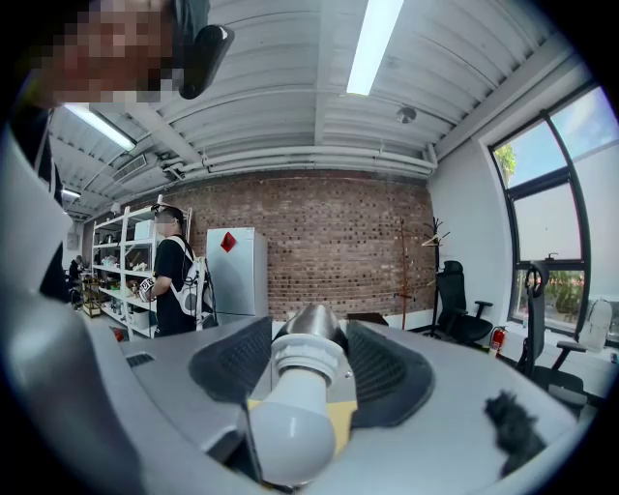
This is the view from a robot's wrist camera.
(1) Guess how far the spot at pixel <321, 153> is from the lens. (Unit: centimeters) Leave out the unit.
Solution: 163.3
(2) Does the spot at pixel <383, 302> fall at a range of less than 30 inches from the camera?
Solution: no
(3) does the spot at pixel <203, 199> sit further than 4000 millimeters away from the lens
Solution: no
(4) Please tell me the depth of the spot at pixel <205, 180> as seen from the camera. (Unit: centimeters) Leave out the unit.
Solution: 197.1
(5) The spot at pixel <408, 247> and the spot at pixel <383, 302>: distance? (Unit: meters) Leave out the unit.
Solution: 0.892
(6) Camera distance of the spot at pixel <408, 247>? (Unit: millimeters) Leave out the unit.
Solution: 1957
